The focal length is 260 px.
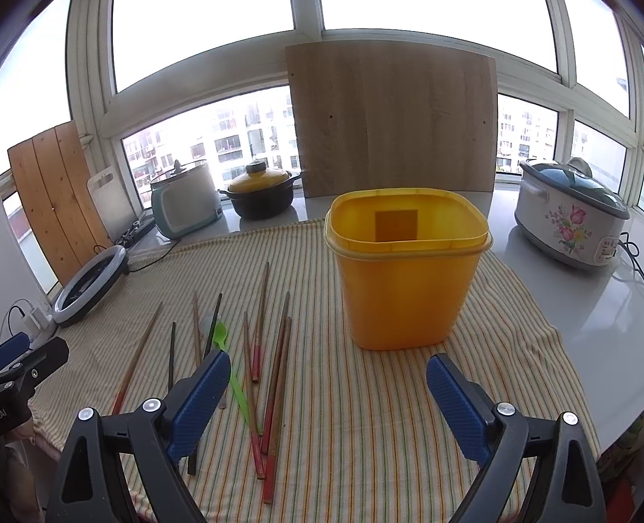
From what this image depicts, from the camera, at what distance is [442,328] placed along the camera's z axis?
24.2cm

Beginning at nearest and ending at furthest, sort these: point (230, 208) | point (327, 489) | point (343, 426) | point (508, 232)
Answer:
point (327, 489)
point (343, 426)
point (508, 232)
point (230, 208)

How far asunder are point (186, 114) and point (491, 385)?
0.909 meters

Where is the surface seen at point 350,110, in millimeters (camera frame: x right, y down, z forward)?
(66, -362, 550)

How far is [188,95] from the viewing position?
536mm

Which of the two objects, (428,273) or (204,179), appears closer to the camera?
(428,273)

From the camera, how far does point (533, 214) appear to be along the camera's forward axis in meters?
0.359

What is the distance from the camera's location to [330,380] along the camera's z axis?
0.246 m

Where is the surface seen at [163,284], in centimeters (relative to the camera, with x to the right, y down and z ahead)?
(-29.2, 3.7, 41.9)

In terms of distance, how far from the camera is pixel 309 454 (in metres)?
0.183

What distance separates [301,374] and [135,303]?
13.55 inches

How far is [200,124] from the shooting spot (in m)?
0.641

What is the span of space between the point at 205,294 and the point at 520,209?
1.975ft

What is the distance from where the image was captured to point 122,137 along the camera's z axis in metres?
0.603

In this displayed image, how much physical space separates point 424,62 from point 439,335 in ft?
2.035

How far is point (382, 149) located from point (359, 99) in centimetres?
14.0

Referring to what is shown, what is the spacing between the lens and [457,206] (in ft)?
0.801

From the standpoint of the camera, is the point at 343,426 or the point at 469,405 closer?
the point at 469,405

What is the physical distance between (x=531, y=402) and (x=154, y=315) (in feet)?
1.691

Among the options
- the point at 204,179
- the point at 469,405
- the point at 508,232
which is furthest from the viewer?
the point at 204,179

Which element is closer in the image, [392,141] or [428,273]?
[428,273]

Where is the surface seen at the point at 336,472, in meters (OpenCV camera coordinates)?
(0.012, 0.175, 0.166)

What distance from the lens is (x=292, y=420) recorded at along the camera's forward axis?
21.3 cm
